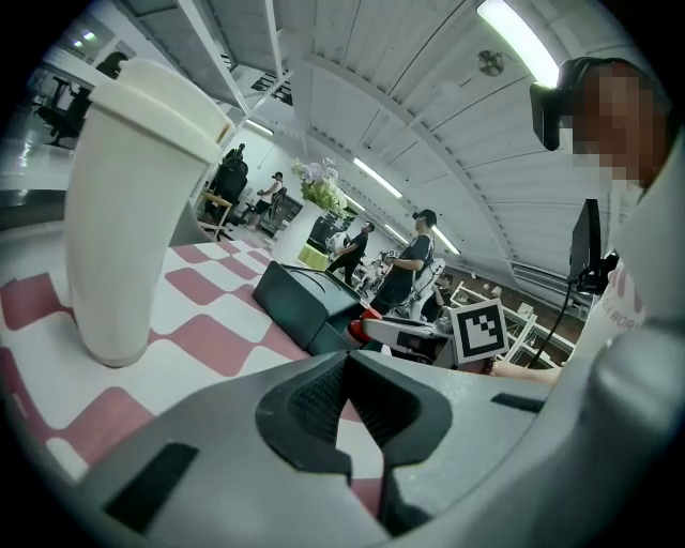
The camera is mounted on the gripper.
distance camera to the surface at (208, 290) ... 21.1 cm
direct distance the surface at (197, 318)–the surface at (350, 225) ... 487.7 cm
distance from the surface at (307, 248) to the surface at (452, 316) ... 170.8 cm
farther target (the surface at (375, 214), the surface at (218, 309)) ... the surface at (375, 214)
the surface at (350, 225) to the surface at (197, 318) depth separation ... 464.1 cm
